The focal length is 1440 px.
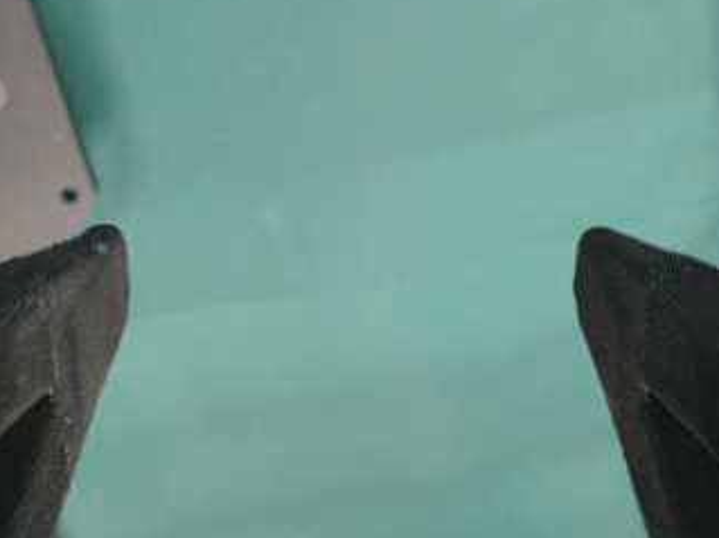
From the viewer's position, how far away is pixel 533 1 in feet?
1.332

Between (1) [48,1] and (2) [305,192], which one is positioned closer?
(1) [48,1]

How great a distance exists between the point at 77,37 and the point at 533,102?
0.134m

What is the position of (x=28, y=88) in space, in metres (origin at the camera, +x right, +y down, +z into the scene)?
(-0.092, -0.050, 0.395)

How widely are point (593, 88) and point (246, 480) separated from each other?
18.1 cm

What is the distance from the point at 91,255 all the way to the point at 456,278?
1.018 ft

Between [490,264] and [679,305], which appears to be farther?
[490,264]

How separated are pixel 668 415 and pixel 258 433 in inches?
13.83

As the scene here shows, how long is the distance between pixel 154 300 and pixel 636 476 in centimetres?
32.0

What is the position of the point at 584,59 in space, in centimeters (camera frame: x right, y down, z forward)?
(6.6, -6.1, 41.7)

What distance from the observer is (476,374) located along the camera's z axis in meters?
0.476

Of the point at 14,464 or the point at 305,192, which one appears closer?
the point at 14,464

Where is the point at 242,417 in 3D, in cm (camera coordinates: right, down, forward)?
(-3.9, 5.0, 48.0)

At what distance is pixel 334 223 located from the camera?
44.2cm

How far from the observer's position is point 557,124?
0.428 metres

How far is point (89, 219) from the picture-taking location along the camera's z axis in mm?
435

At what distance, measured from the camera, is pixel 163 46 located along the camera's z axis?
407mm

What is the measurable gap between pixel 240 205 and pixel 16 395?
0.309 m

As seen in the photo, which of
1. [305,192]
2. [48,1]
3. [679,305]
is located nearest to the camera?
[679,305]

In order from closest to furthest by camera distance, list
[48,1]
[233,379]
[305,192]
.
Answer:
[48,1], [305,192], [233,379]

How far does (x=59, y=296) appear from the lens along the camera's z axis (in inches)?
5.48

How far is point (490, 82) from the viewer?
1.375ft

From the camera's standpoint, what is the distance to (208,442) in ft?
1.593
